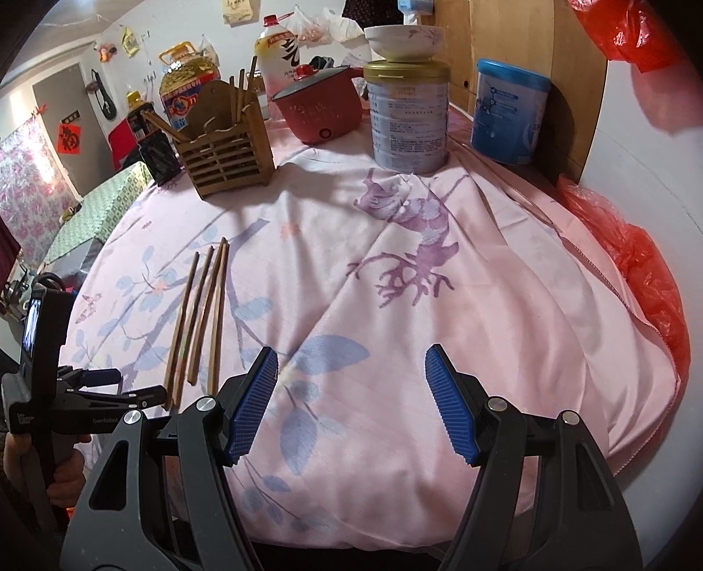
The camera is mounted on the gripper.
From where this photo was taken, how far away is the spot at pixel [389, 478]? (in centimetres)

14.9

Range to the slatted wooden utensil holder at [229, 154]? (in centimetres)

36.6

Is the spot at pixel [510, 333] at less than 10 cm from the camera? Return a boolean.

false

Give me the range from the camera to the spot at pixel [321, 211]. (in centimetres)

35.1

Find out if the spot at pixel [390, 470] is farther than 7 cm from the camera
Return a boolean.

true

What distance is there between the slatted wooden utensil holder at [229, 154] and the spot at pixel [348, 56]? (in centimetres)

118.2

